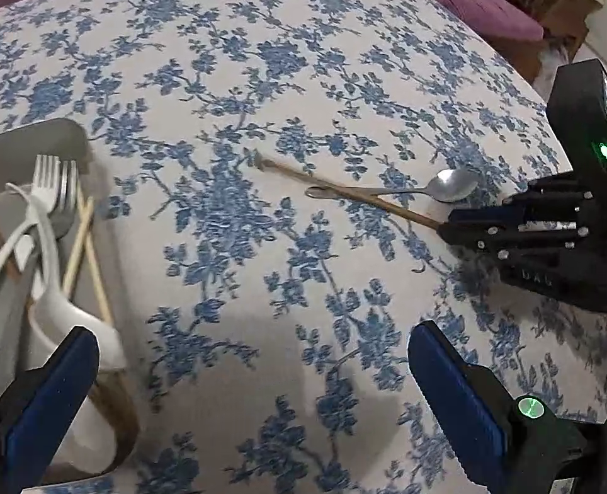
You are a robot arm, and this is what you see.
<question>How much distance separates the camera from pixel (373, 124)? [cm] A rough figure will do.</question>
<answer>About 33 cm.</answer>
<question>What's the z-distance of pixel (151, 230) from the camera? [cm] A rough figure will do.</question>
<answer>About 23 cm.</answer>
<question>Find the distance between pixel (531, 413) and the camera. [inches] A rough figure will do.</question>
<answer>About 3 in.</answer>
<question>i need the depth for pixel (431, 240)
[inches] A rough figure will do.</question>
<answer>About 11 in.</answer>
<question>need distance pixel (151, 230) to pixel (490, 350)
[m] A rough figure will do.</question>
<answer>About 0.24 m.</answer>
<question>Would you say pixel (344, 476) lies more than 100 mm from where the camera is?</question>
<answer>Yes.</answer>
